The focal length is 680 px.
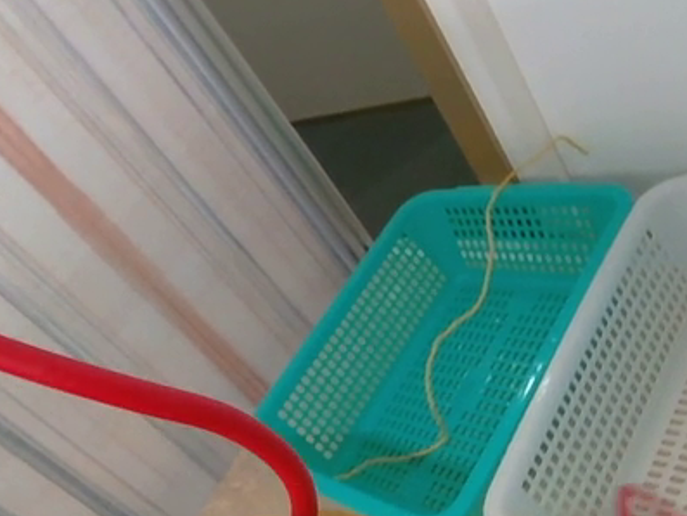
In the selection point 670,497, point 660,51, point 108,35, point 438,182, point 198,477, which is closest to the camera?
point 670,497

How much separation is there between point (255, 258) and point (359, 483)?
1.116 ft

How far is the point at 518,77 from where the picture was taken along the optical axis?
0.72 meters

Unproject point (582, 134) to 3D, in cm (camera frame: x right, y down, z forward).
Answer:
(24.7, -12.7, 73.3)

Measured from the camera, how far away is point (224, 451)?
859 mm

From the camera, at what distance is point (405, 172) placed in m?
2.69

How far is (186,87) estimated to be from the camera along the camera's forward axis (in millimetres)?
805

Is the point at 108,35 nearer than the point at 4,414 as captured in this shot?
No

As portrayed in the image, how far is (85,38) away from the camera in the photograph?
0.72 m

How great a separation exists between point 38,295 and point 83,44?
0.27m

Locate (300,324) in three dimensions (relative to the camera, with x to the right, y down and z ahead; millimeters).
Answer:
(-61, 93, 938)

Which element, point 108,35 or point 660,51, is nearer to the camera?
point 660,51

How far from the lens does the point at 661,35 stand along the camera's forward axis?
0.60 meters

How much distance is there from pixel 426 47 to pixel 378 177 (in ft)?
6.75

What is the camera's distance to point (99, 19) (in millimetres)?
732

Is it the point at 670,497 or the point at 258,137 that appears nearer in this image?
the point at 670,497

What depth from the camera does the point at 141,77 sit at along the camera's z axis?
0.77m

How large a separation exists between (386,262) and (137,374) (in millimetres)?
316

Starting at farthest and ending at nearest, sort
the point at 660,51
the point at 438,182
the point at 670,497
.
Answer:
the point at 438,182 → the point at 660,51 → the point at 670,497

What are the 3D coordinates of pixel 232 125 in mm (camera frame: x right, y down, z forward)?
(-138, -164, 850)

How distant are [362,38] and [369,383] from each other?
2.44 m

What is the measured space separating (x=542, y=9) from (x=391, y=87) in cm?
247.3

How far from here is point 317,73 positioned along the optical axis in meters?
3.25
